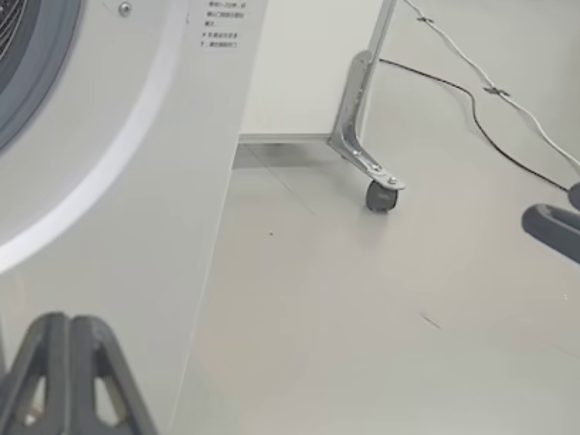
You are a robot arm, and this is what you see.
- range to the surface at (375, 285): 1.127m
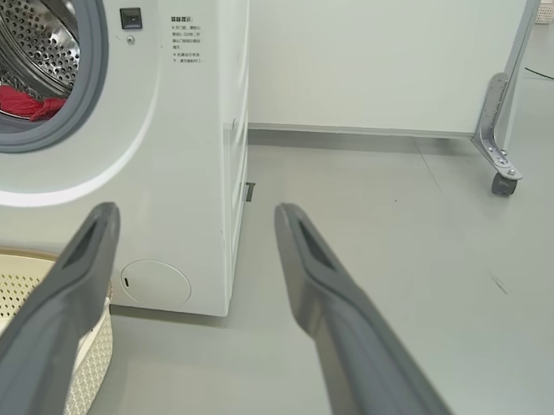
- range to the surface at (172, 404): 0.504m
